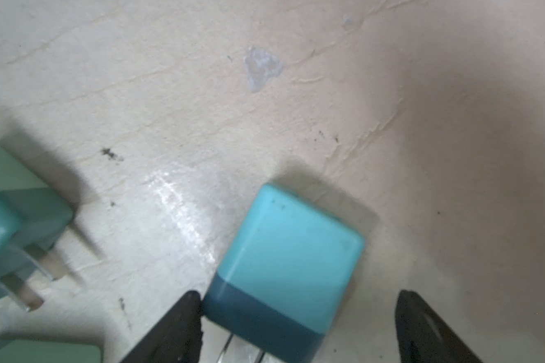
The separation between the fingertips and the blue plug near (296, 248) measures 2.1 centimeters.
